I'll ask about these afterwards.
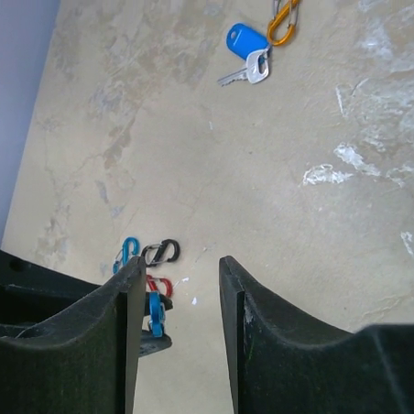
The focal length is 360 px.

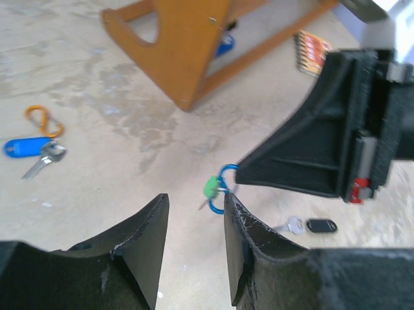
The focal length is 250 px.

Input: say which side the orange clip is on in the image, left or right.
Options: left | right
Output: left
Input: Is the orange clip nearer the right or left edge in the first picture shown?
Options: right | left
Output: right
